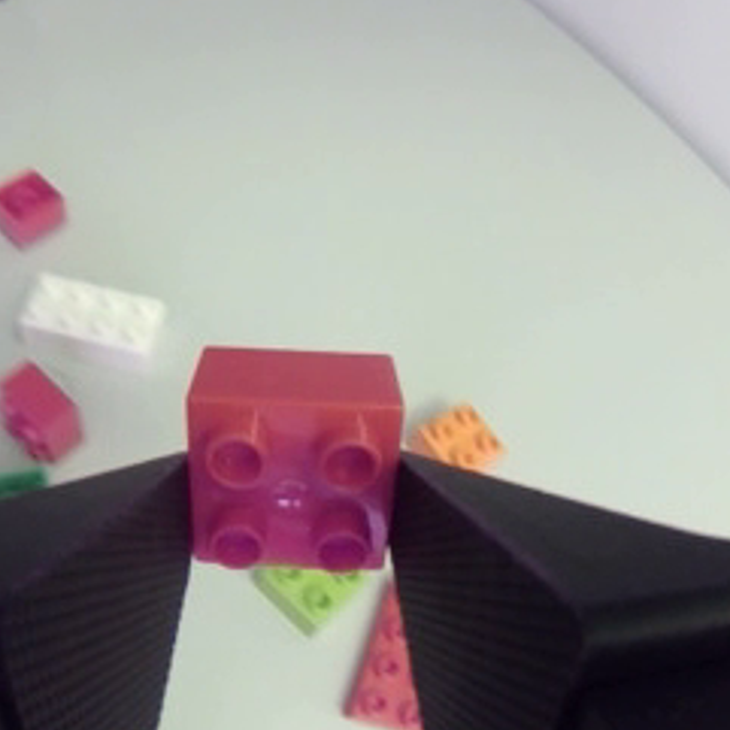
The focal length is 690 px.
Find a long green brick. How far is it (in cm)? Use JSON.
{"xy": [310, 595], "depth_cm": 24.0}
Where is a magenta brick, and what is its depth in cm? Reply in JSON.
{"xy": [289, 410], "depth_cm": 9.6}
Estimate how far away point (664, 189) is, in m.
0.498
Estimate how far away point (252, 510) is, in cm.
9.9
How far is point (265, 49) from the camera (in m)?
0.518
